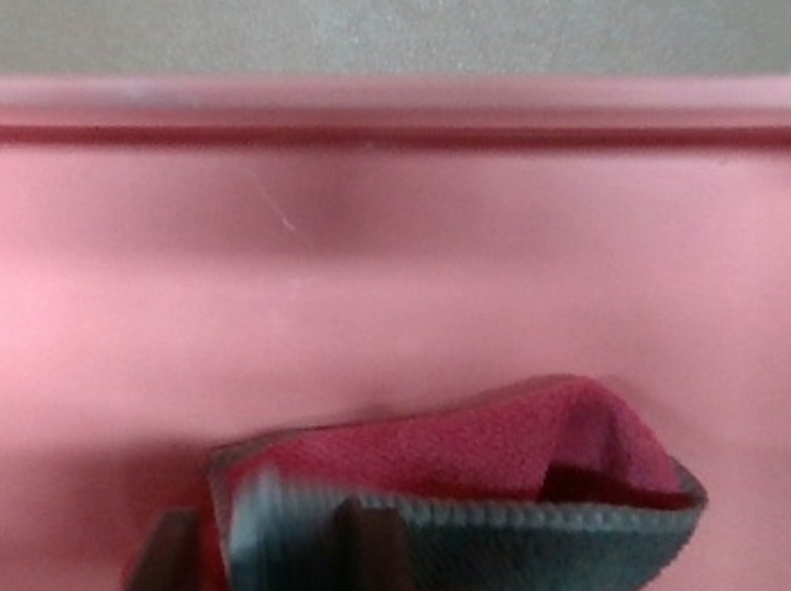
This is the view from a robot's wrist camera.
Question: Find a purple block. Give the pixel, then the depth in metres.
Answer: The camera can't see the purple block from here.

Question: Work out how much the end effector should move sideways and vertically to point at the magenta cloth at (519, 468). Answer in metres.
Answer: right: 0.049 m; up: 0.008 m

